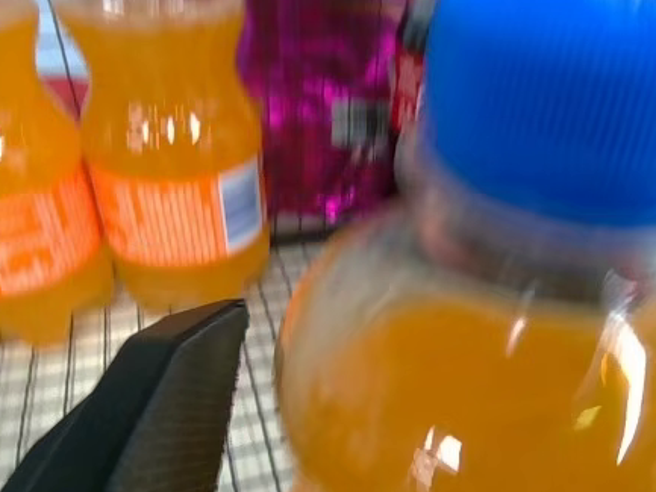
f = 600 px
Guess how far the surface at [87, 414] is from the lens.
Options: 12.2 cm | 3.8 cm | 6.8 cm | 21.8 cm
6.8 cm

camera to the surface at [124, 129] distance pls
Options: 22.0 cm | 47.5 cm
22.0 cm

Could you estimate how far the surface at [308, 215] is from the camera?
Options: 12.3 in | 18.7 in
12.3 in

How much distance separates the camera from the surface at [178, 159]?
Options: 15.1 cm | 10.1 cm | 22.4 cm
22.4 cm

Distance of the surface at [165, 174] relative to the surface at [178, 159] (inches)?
0.3 in

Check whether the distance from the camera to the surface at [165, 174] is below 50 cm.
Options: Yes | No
Yes

